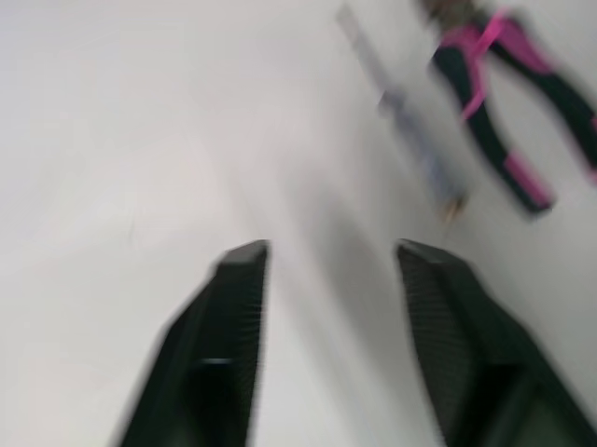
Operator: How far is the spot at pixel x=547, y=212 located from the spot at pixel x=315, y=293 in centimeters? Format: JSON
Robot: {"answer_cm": 11.4}
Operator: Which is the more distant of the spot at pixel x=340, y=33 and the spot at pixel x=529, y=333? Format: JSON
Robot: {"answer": "spot at pixel x=340, y=33"}
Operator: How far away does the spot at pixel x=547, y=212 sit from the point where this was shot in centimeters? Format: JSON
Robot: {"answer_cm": 16.7}
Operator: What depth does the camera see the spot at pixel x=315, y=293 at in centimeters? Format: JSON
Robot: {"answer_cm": 17.6}
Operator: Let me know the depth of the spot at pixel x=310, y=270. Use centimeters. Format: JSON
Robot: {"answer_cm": 17.9}
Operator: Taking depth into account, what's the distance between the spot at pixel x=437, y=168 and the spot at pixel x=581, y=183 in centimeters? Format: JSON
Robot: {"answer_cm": 6.6}
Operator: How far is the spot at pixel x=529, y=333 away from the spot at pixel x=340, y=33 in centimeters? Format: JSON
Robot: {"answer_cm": 19.2}
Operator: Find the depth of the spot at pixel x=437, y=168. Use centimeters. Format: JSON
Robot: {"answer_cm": 17.7}
